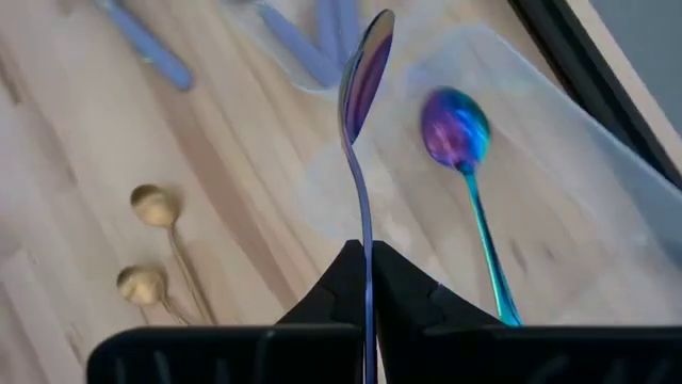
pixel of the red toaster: Not found.
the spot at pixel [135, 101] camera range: 31 cm.
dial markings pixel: Dial markings not visible.
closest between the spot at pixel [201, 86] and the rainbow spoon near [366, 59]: The rainbow spoon near [366, 59].
